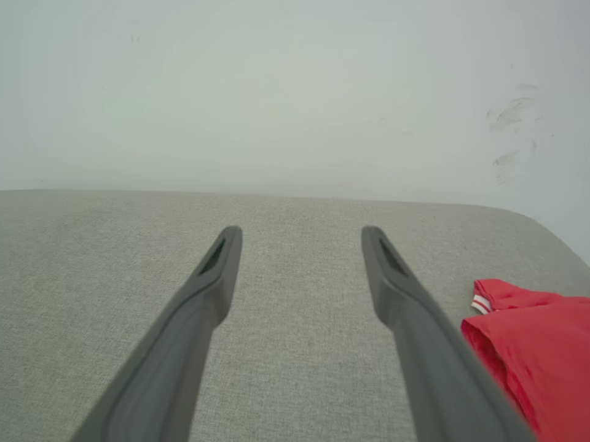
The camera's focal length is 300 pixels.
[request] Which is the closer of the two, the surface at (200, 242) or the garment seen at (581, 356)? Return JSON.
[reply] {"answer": "garment seen at (581, 356)"}
